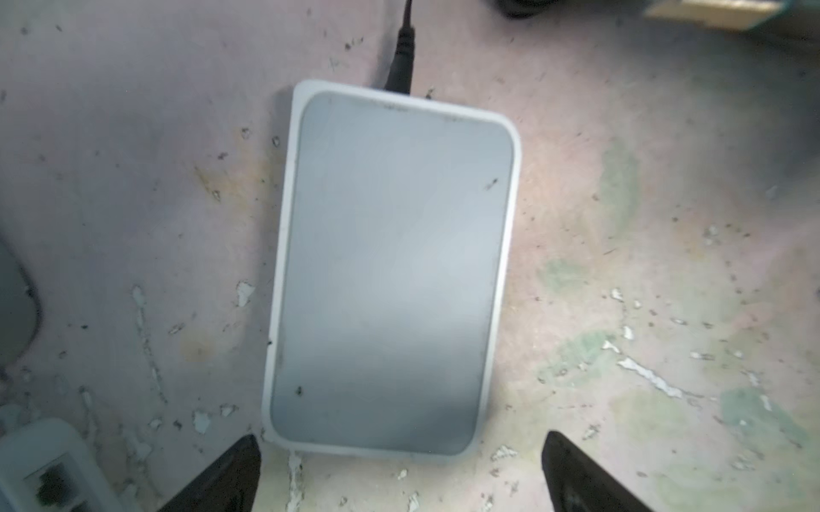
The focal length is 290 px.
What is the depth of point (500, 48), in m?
0.108
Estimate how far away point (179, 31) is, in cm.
10.0
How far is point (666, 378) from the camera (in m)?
0.121
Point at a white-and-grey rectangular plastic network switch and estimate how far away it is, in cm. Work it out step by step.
Position in the image: (390, 274)
Endpoints: (276, 262), (504, 286)
Apparent span = sqrt((504 - 276)**2 + (286 - 262)**2) = 229 px
Actual span ~ 7.1 cm
Depth = focal length * actual span / apparent span = 290 * 7.1 / 229 = 9.0 cm
